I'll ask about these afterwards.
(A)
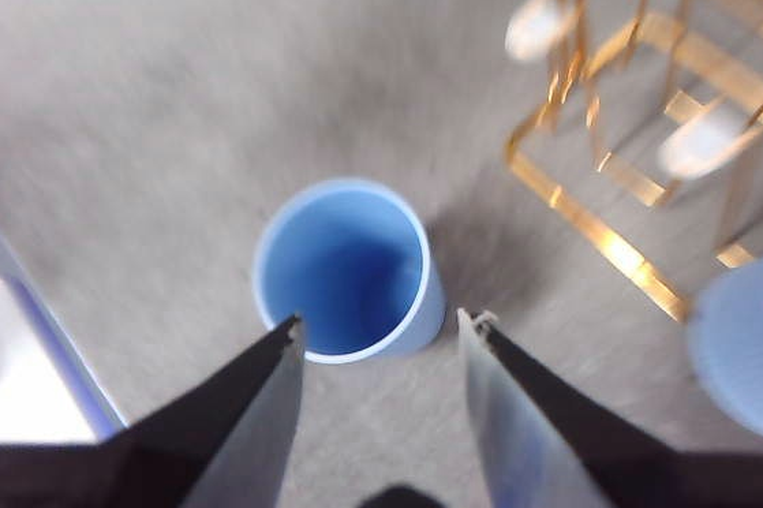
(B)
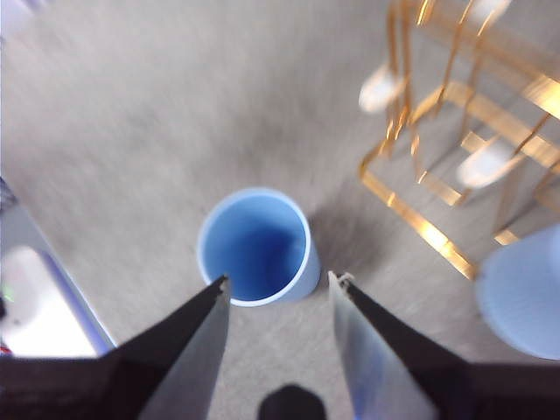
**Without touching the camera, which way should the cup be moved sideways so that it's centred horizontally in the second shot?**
left

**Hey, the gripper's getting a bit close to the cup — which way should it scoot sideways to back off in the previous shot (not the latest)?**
left

